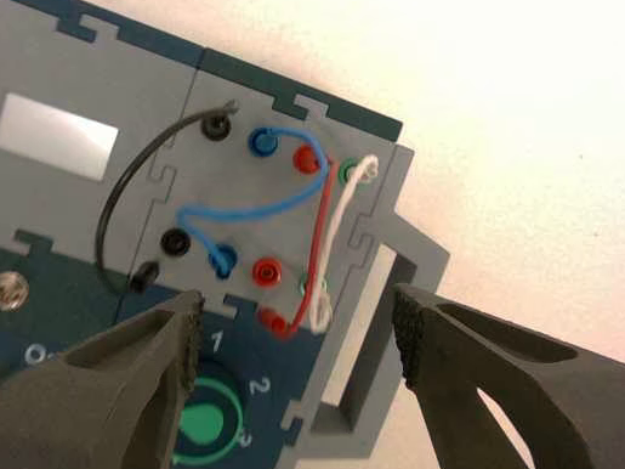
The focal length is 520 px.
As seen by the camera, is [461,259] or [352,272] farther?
[461,259]

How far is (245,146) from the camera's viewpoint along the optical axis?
23.7 cm

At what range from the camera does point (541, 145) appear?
36.6 centimetres

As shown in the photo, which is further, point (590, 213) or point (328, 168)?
point (590, 213)

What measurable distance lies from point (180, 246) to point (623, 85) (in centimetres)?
32.7

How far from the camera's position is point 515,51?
1.147 feet

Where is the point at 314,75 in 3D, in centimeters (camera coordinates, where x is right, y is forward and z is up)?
(0.1, 32.3, 10.0)

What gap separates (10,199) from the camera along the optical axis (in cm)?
21.7

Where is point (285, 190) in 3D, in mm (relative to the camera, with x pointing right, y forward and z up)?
(-13, 245, 21)

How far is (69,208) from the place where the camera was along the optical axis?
0.223 m

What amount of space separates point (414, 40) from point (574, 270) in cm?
20.3

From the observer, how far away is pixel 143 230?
0.232m

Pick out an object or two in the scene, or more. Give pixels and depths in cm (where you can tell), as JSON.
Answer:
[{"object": "blue wire", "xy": [243, 214]}, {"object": "black wire", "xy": [114, 192]}, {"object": "empty red socket", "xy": [267, 273], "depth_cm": 24.8}, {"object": "white wire", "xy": [328, 237]}]

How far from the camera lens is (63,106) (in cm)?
21.5

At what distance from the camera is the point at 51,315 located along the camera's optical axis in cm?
22.9

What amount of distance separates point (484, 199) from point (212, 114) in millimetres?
215

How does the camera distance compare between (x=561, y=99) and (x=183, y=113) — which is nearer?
(x=183, y=113)

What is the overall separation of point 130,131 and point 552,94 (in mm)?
284
